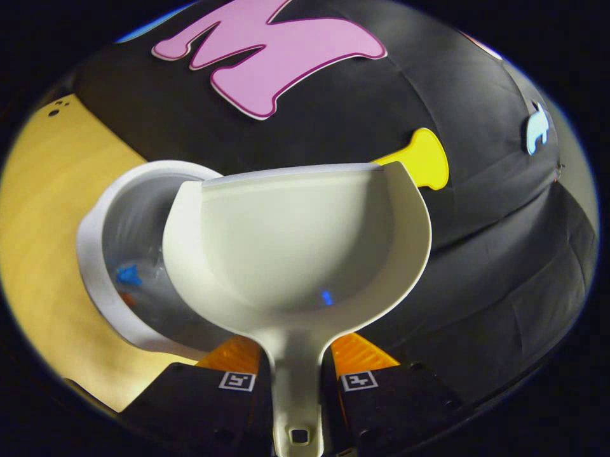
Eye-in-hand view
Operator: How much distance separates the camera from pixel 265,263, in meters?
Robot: 0.149
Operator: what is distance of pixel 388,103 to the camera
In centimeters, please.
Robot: 18.9
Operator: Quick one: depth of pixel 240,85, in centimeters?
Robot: 18.0
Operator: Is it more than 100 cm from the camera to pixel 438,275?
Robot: No
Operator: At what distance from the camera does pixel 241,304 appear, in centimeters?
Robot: 13.7
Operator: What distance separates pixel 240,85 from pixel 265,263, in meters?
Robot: 0.237
